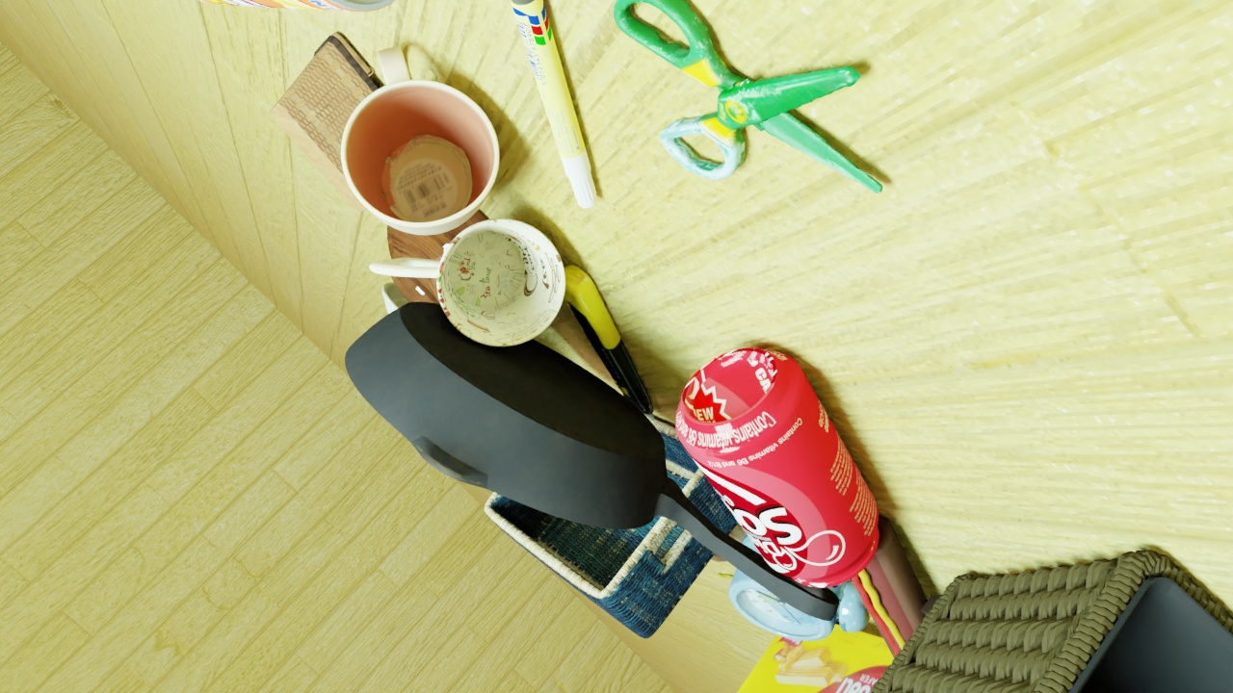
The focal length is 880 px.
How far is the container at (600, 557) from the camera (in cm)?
73.0
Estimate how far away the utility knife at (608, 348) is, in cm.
65.1
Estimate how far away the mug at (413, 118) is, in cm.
53.1
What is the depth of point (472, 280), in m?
0.555
